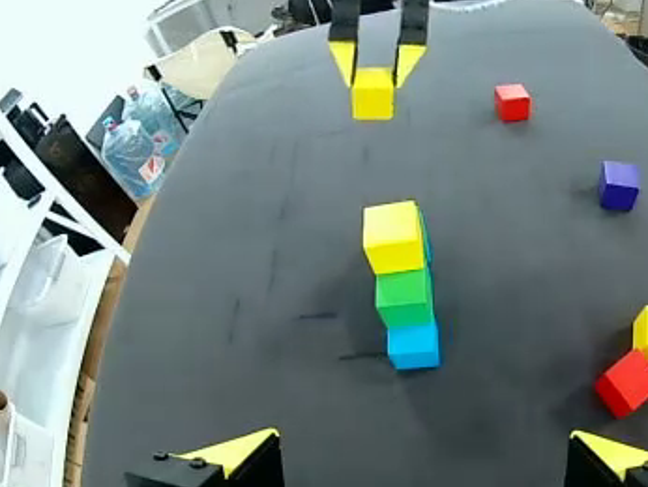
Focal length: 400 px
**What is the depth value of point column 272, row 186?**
approx. 42.9cm

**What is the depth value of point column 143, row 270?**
approx. 43.1cm

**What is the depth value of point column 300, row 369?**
approx. 28.7cm

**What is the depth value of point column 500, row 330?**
approx. 24.9cm

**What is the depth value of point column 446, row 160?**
approx. 36.6cm

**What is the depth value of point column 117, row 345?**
approx. 37.8cm

